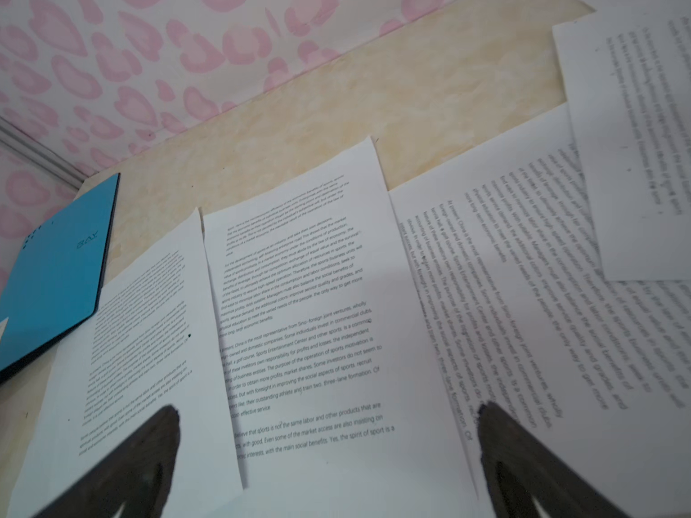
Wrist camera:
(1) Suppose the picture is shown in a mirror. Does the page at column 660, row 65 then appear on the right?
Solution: No.
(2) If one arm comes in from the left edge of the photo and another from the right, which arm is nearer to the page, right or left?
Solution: Right.
